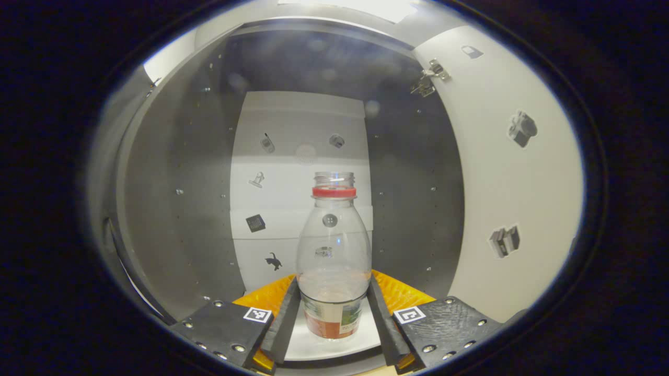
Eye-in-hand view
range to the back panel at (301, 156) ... 411 mm.
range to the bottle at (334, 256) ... 101 mm.
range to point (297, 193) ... 398 mm.
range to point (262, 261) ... 348 mm.
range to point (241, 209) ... 348 mm.
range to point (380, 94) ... 368 mm.
